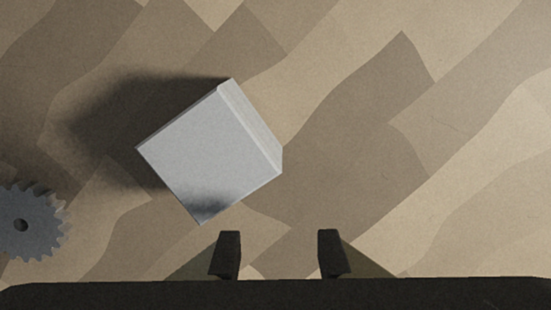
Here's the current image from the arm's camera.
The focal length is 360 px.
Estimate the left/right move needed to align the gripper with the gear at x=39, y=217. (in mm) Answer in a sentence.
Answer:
Centering the tool tip on the gear at x=39, y=217 calls for a sideways translation of 134 mm to the left.
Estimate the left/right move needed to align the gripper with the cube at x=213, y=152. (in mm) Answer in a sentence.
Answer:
Centering the tool tip on the cube at x=213, y=152 calls for a sideways translation of 27 mm to the left.
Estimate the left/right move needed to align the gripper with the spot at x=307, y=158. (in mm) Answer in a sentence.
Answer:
Centering the tool tip on the spot at x=307, y=158 calls for a sideways translation of 16 mm to the right.
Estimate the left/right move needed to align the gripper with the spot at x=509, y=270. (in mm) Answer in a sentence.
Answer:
Centering the tool tip on the spot at x=509, y=270 calls for a sideways translation of 139 mm to the right.
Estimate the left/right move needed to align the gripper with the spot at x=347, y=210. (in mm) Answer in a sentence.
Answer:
Centering the tool tip on the spot at x=347, y=210 calls for a sideways translation of 40 mm to the right.
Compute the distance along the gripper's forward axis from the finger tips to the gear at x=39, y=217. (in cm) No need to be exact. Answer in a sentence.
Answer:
The approach depth from the fingertips to the gear at x=39, y=217 is about 7 cm.
